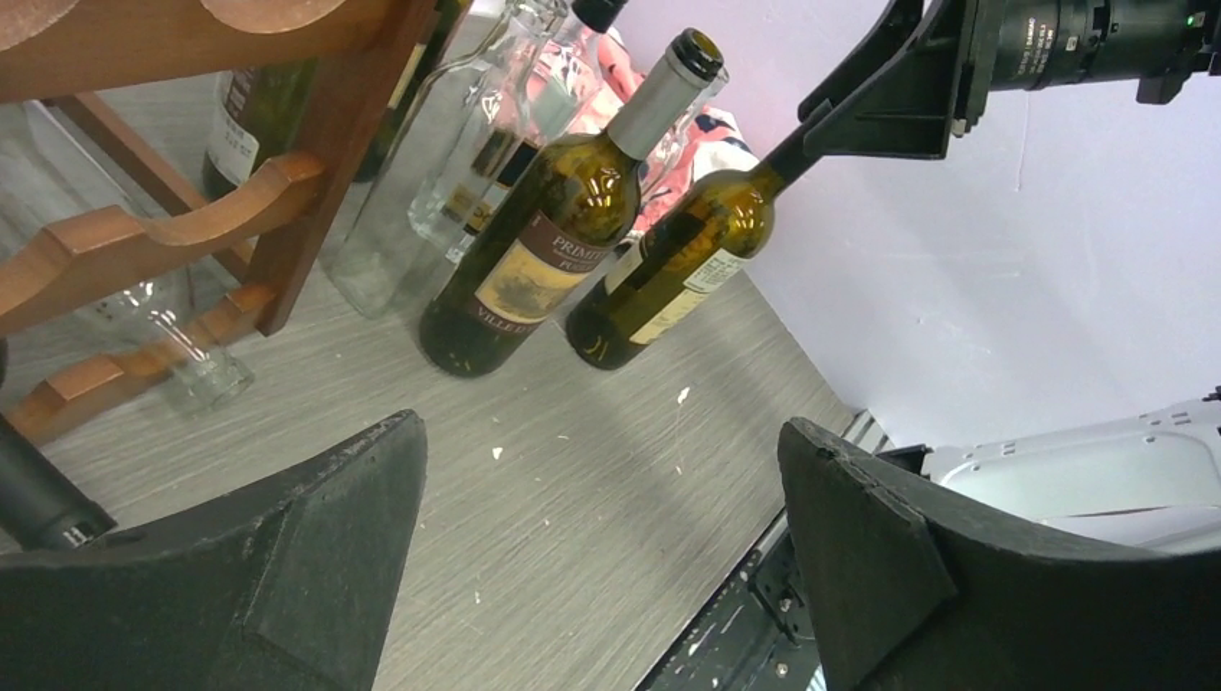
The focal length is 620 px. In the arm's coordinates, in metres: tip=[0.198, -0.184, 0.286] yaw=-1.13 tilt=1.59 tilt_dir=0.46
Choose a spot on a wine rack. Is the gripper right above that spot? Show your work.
Wine rack: at (82, 46)
Spot straight below the gripper: (302, 673)
Gap right in the picture ≈ -0.144 m
Gap up in the picture ≈ 0.080 m
Picture right, in the arm's axes = (cos(yaw), sin(yaw)) = (cos(-1.13), sin(-1.13)) = (0.427, -0.904)
Picture up, in the arm's axes = (-sin(yaw), cos(yaw)) = (0.904, 0.427)
Move = gap right · picture right + gap up · picture up = -0.144 · (0.427, -0.904) + 0.080 · (0.904, 0.427) = (0.011, 0.164) m
Goal = tip + move = (0.198, -0.184) + (0.011, 0.164) = (0.209, -0.020) m
Distance to move = √(0.011² + 0.164²) = 0.164 m
Lined up (within 0.02 m)? 0.164 ≥ 0.02, so no
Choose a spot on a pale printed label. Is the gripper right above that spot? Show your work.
Pale printed label: at (629, 262)
Spot straight below the gripper: (302, 673)
Gap right in the picture ≈ 0.139 m
Gap up in the picture ≈ 0.314 m
Picture right, in the arm's axes = (cos(yaw), sin(yaw)) = (cos(-1.13), sin(-1.13)) = (0.427, -0.904)
Picture up, in the arm's axes = (-sin(yaw), cos(yaw)) = (0.904, 0.427)
Move = gap right · picture right + gap up · picture up = 0.139 · (0.427, -0.904) + 0.314 · (0.904, 0.427) = (0.343, 0.008) m
Goal = tip + move = (0.198, -0.184) + (0.343, 0.008) = (0.541, -0.176) m
Distance to move = √(0.343² + 0.008²) = 0.343 m
Lined up (within 0.02 m)? 0.343 ≥ 0.02, so no
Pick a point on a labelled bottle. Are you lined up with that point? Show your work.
Labelled bottle: at (383, 255)
Spot straight below the gripper: (302, 673)
Gap right in the picture ≈ -0.040 m (measured in the arm's xy plane; from this camera angle, the point appears right of the landing spot)
Gap up in the picture ≈ 0.243 m
Picture right, in the arm's axes = (cos(yaw), sin(yaw)) = (cos(-1.13), sin(-1.13)) = (0.427, -0.904)
Picture up, in the arm's axes = (-sin(yaw), cos(yaw)) = (0.904, 0.427)
Move = gap right · picture right + gap up · picture up = -0.040 · (0.427, -0.904) + 0.243 · (0.904, 0.427) = (0.203, 0.140) m
Goal = tip + move = (0.198, -0.184) + (0.203, 0.140) = (0.401, -0.044) m
Distance to move = √(0.203² + 0.140²) = 0.247 m
Lined up (within 0.02 m)? 0.247 ≥ 0.02, so no
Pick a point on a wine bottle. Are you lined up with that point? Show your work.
Wine bottle: at (557, 226)
Spot straight below the gripper: (302, 673)
Gap right in the picture ≈ 0.034 m
Gap up in the picture ≈ 0.208 m
Picture right, in the arm's axes = (cos(yaw), sin(yaw)) = (cos(-1.13), sin(-1.13)) = (0.427, -0.904)
Picture up, in the arm's axes = (-sin(yaw), cos(yaw)) = (0.904, 0.427)
Move = gap right · picture right + gap up · picture up = 0.034 · (0.427, -0.904) + 0.208 · (0.904, 0.427) = (0.203, 0.058) m
Goal = tip + move = (0.198, -0.184) + (0.203, 0.058) = (0.401, -0.126) m
Distance to move = √(0.203² + 0.058²) = 0.211 m
Lined up (within 0.02 m)? 0.211 ≥ 0.02, so no
